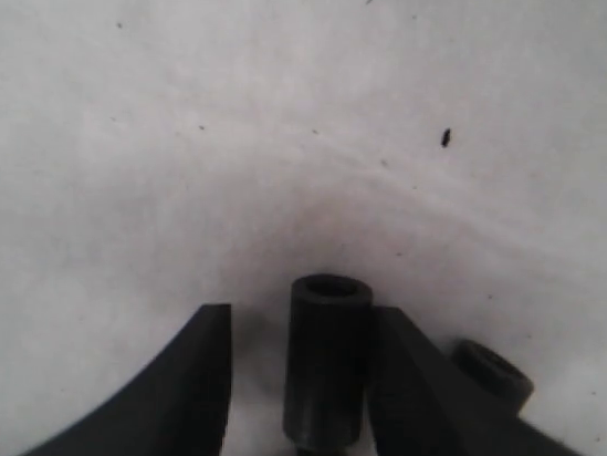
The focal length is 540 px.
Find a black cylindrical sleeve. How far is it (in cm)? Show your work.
Position in the image: (327, 362)
Endpoints: (323, 451), (335, 276)
Size in the image = sqrt((335 - 323)**2 + (451 - 276)**2) = 175 px
True size ~ 3.7 cm
Distance = focal length * true size / size in the image = 540 * 3.7 / 175 = 11.4 cm
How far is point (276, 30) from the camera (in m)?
0.121
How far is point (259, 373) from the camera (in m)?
0.134
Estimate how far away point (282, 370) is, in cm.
13.4
